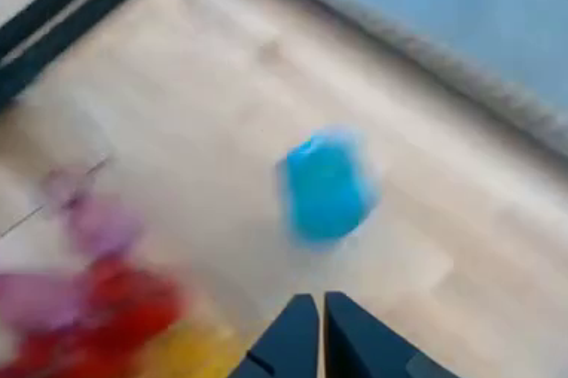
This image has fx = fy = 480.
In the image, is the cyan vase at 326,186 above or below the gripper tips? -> above
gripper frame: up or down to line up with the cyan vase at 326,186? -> down
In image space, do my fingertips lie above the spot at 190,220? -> no
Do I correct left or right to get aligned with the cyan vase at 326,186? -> right
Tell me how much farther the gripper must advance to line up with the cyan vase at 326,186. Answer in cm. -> 27.7
